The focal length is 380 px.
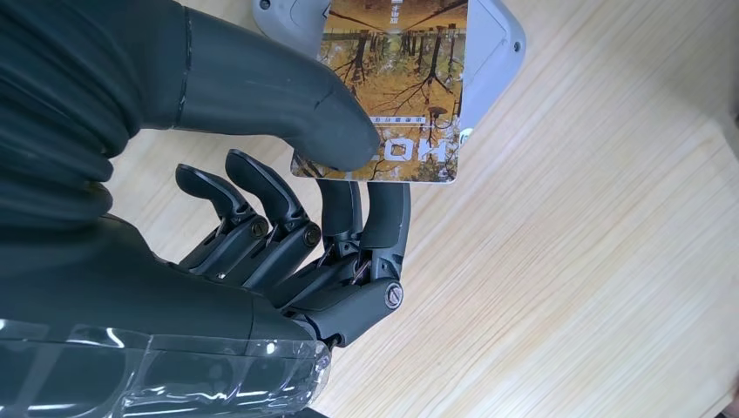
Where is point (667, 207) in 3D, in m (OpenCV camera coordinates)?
(0.231, -0.005, 0.286)

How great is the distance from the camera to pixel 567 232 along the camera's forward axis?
0.898ft

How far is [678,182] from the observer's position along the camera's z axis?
281mm

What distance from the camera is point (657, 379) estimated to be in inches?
13.35

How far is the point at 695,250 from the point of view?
304 millimetres

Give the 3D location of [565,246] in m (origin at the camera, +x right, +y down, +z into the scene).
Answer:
(0.146, 0.024, 0.277)

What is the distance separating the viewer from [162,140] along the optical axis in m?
0.20

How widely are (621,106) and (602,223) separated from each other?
3.31 inches

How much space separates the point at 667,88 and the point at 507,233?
14.8 cm

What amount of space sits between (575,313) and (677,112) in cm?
16.4

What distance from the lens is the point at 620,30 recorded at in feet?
0.78

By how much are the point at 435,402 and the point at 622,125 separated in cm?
24.4

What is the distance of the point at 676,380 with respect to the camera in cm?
34.5

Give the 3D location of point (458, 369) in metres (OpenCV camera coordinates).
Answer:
(0.069, 0.119, 0.286)

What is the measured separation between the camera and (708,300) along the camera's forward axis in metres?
0.32

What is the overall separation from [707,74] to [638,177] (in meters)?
0.08

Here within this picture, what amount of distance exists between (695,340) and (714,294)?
45mm

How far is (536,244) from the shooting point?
0.888ft
